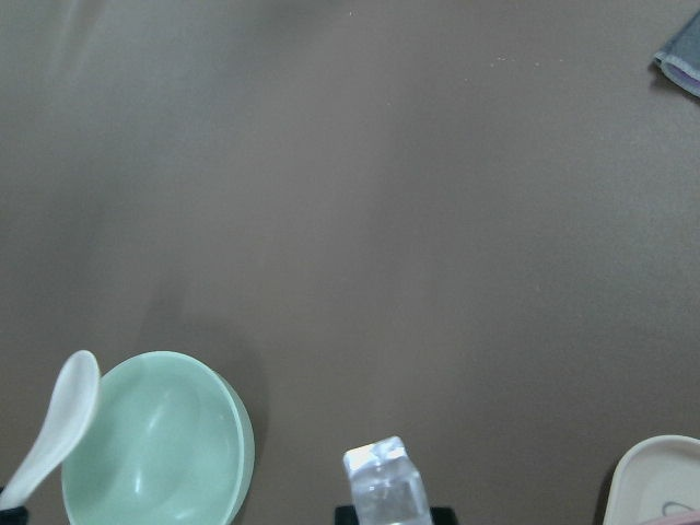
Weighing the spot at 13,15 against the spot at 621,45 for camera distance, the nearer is the spot at 621,45.
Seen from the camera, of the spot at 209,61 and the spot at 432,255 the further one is the spot at 209,61.
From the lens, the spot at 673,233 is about 32.1 cm away.
